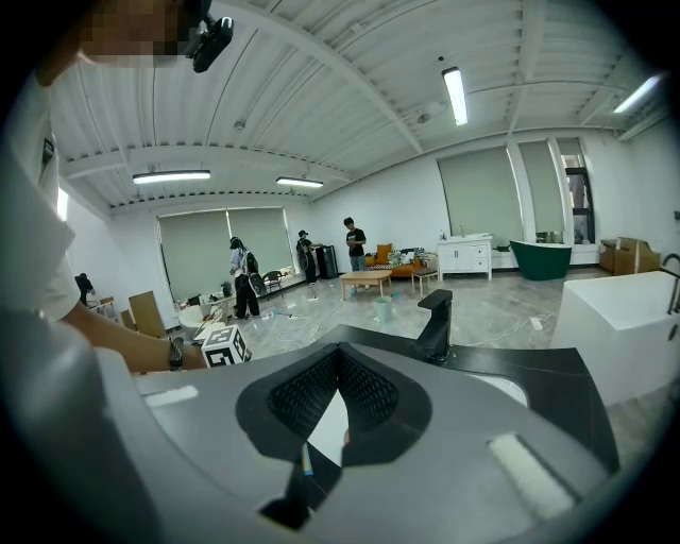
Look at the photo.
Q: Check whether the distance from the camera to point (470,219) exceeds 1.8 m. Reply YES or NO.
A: YES
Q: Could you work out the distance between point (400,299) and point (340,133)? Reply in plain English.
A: The segment joining point (400,299) and point (340,133) has a length of 2.94 m.
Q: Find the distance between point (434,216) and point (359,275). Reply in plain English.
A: The direct distance between point (434,216) and point (359,275) works out to 2.17 m.
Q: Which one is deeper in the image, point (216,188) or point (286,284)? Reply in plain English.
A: Between point (286,284) and point (216,188), the greater distance from the camera belongs to point (286,284).
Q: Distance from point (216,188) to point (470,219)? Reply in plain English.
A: Taking depth into account, point (470,219) and point (216,188) are 5.64 m apart.
